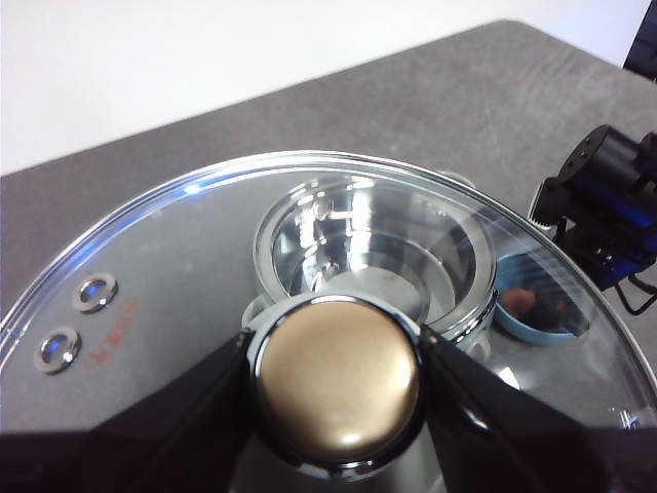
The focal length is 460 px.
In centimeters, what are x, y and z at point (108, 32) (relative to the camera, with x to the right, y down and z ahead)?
(-33.7, -31.8, 69.2)

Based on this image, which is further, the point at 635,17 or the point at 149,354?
the point at 635,17

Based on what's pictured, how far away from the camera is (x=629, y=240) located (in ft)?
1.308

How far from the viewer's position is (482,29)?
3.563 feet

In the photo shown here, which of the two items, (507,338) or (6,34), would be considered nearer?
(507,338)

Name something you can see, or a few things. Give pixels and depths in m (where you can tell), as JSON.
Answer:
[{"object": "plate", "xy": [540, 303]}, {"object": "lid", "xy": [154, 257], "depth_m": 0.180}, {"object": "steamer", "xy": [370, 257]}]

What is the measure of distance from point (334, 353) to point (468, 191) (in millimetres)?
119

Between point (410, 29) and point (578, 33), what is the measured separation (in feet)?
2.014

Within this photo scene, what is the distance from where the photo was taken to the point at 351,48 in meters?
0.965

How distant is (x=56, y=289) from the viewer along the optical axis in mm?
170

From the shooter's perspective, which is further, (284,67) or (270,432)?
(284,67)

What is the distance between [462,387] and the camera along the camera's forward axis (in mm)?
94

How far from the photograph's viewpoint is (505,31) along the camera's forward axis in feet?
3.519

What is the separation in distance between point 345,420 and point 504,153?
74.6cm

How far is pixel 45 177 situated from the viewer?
29.82 inches

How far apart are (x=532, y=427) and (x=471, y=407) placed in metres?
0.012

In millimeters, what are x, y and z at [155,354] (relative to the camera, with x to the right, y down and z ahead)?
(-64, 38, 166)

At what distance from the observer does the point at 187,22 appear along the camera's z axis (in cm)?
74.6
